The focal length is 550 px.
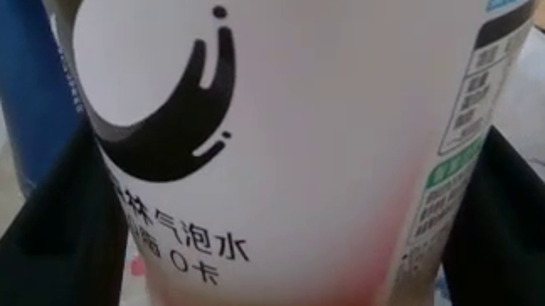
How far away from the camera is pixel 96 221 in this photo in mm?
89

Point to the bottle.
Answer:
(273, 58)

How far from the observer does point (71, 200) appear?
0.305 feet

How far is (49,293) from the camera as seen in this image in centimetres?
7.5

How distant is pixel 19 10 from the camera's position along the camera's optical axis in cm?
13.7

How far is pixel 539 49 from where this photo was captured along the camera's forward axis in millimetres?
227

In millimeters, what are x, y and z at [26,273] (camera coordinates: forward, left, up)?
(78, 35, -17)

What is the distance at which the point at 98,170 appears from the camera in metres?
0.10

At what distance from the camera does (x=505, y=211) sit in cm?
9.2

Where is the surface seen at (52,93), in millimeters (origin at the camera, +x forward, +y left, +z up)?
(151, 61, 17)

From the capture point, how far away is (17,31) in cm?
14.0
